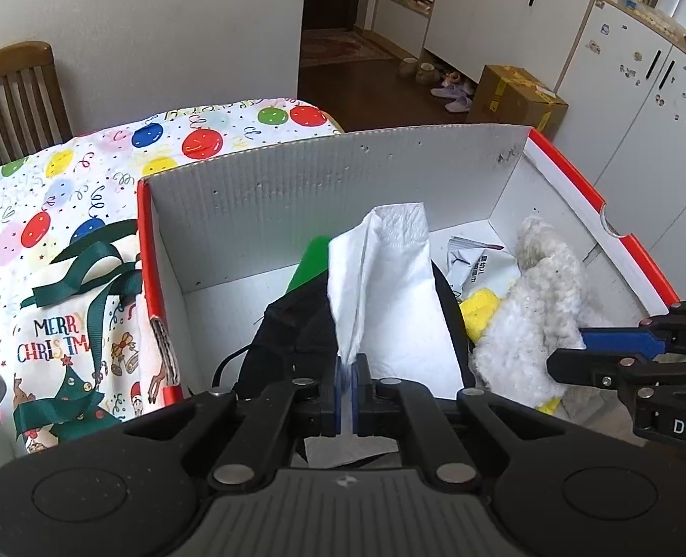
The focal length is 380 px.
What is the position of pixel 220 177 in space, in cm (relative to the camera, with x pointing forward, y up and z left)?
(19.4, 5.5, 6.6)

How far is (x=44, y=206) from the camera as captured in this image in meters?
0.285

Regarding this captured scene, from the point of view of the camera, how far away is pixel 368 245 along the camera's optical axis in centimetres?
16.8

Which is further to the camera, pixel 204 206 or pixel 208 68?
pixel 208 68

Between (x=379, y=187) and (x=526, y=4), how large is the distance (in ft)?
6.132

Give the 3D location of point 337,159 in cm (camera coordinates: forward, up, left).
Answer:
(21.8, 7.0, 0.3)

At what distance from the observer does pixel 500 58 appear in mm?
1620

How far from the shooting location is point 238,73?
3.334 ft

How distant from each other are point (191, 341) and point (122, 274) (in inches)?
2.41

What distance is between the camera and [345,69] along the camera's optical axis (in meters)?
2.098

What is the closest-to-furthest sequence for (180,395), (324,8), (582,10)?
(180,395) < (582,10) < (324,8)

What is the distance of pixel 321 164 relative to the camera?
0.216 meters

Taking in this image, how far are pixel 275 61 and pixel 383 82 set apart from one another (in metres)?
1.212

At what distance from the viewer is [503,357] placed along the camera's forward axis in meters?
0.189

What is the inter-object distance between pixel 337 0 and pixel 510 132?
9.359ft

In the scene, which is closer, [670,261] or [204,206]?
[204,206]

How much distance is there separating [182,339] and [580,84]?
182.7 centimetres

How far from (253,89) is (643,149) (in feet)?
5.035

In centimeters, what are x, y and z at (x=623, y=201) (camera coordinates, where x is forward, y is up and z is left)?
(131.5, 33.4, -123.9)

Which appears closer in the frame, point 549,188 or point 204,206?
point 204,206

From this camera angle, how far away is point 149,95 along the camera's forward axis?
3.027 feet

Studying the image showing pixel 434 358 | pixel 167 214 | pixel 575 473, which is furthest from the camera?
pixel 167 214

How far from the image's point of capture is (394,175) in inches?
9.64
